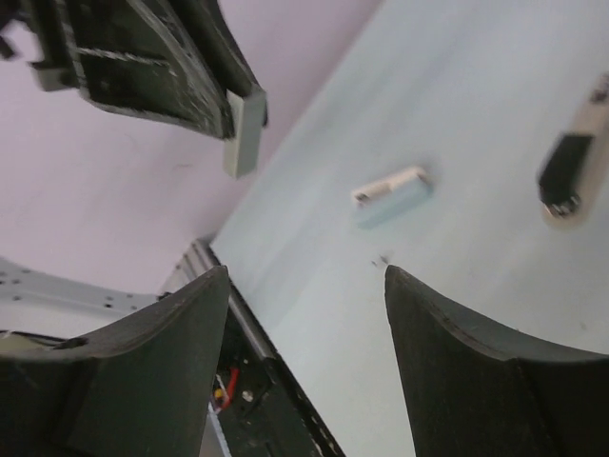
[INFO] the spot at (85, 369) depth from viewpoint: 0.054 meters
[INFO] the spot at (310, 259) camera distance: 0.547 meters
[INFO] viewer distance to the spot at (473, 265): 0.384 meters
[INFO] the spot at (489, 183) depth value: 0.411 meters
